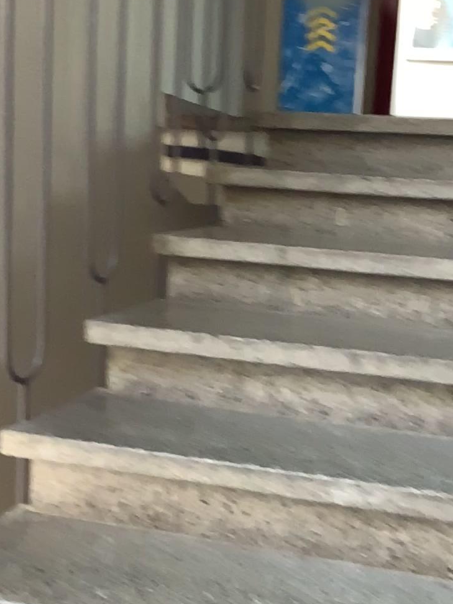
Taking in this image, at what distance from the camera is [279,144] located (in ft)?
9.03

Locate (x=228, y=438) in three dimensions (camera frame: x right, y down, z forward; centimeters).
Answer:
(0, 25, 182)

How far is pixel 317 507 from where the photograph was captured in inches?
66.1

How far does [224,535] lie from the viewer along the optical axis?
1740 millimetres

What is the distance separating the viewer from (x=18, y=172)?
2512 millimetres

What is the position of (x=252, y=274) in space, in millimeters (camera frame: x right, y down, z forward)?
(61, -63, 2351)

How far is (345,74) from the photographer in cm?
476

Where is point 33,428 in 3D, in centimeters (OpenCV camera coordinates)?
(-37, 24, 191)

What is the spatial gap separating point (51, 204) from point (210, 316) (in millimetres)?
636

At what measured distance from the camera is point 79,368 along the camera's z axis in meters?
2.45

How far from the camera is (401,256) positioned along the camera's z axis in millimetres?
2259

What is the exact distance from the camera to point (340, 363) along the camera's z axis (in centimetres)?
195

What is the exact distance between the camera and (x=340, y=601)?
5.04 ft
